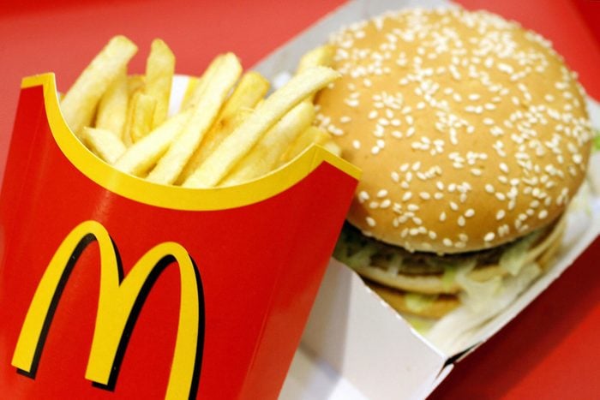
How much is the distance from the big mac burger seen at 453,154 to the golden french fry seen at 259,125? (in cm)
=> approximately 8.3 centimeters
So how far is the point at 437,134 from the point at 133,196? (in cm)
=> approximately 11.6 centimeters
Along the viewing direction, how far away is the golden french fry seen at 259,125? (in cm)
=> approximately 28.9 centimeters
